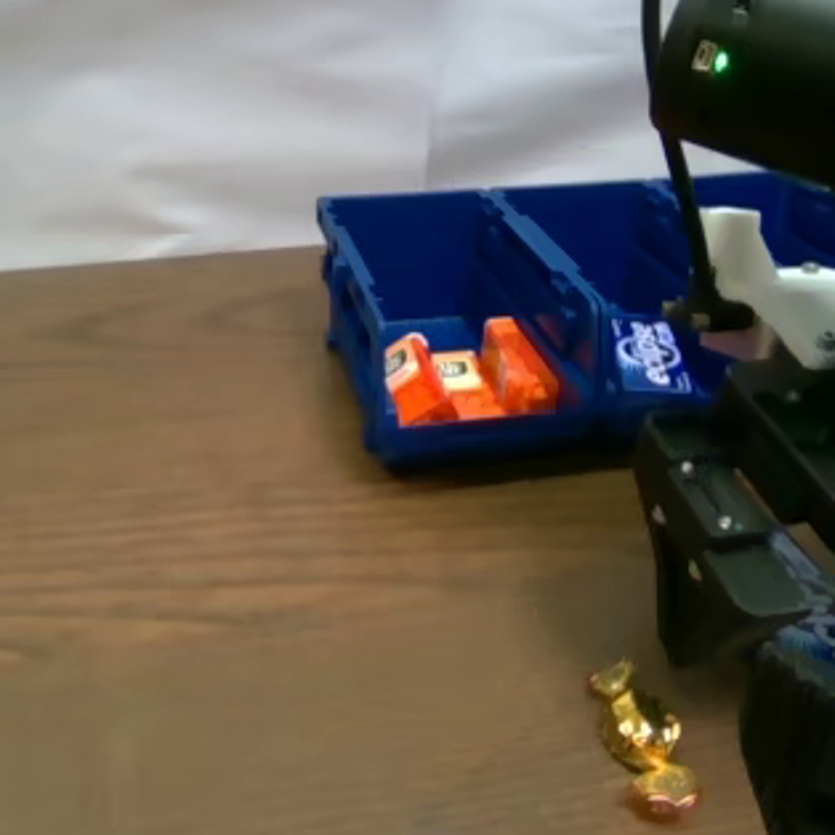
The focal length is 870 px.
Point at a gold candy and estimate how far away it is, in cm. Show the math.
Pixel: (642, 729)
Opposite edges: (613, 754), (680, 721)
Size in the image = sqrt((680 - 613)**2 + (754 - 721)**2) = 75 px
Actual size ~ 2.4 cm
Distance from the camera = focal length * actual size / size in the image = 870 * 2.4 / 75 = 27.8 cm
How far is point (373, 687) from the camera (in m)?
0.30
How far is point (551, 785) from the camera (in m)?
0.27
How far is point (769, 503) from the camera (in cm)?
23.8
